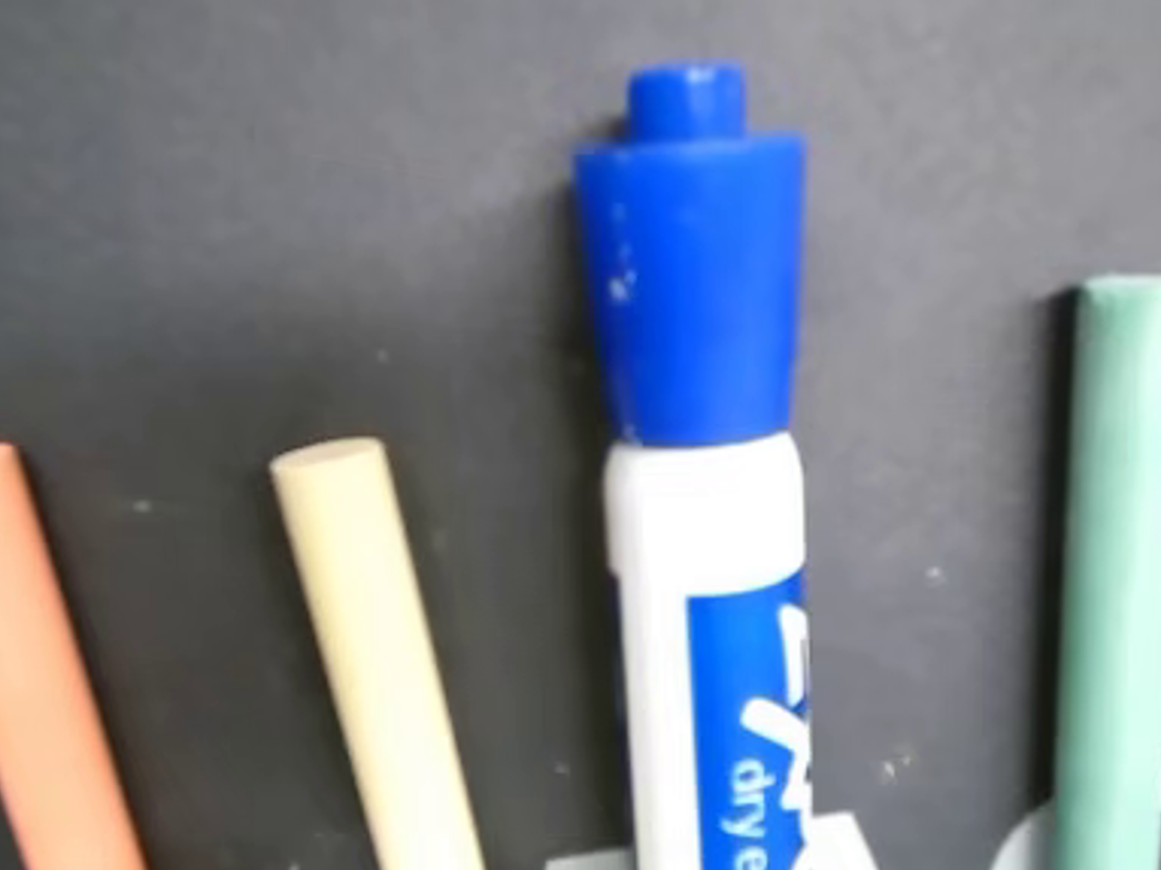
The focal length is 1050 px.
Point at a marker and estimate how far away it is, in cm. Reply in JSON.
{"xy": [692, 204], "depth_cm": 7.4}
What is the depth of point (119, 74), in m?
0.088
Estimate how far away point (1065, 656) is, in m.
0.100
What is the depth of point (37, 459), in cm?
9.8
